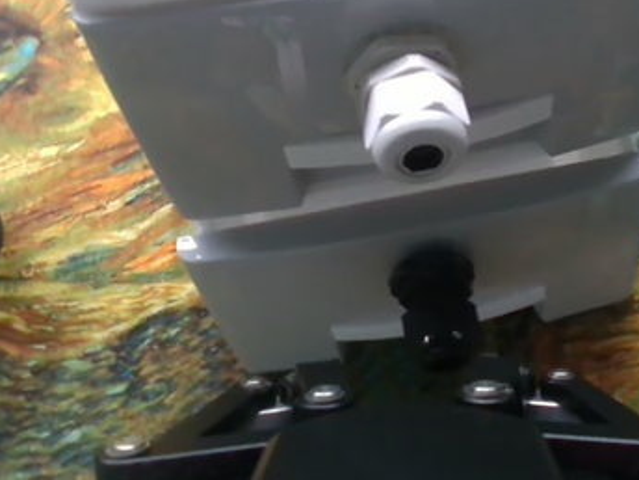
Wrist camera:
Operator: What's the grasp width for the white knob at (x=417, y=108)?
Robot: 2.7 centimeters
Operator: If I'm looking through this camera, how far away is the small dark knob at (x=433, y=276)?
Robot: 28.8 centimeters
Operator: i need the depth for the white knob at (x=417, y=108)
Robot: 21.3 centimeters
